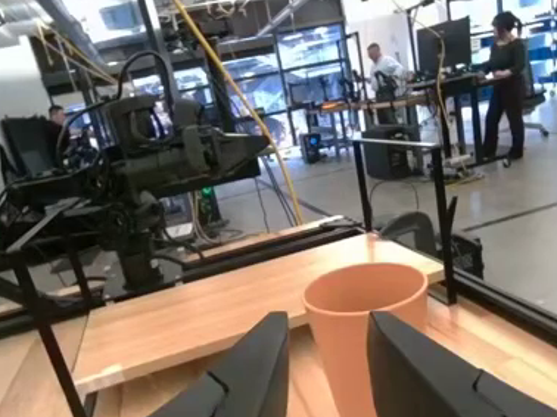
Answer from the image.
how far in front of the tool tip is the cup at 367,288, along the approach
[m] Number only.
0.235

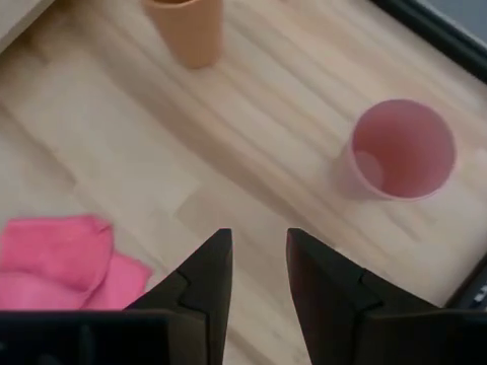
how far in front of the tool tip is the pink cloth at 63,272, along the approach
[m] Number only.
0.192

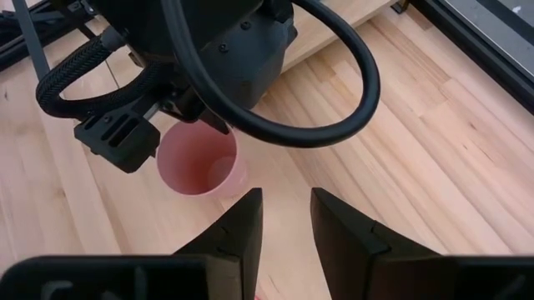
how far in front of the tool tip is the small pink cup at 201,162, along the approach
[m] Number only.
0.207

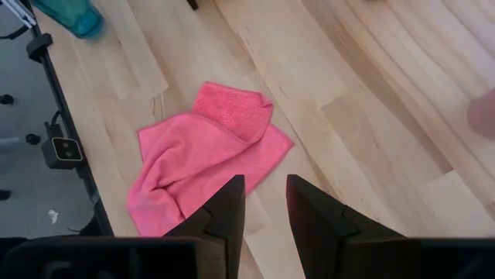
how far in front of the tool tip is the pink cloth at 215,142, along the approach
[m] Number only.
0.245

